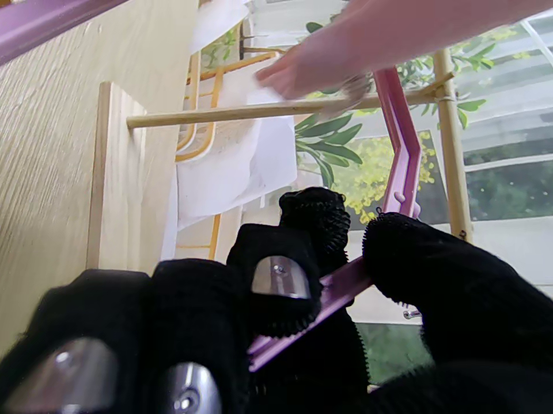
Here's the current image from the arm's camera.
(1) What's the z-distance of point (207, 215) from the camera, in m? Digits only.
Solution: 0.538
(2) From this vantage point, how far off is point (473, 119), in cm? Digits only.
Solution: 52.7
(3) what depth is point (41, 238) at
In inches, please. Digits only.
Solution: 10.4
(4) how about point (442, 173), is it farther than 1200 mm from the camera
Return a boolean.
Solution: false
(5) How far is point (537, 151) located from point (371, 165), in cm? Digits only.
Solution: 23.0
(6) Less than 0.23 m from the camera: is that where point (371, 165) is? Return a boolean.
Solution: false
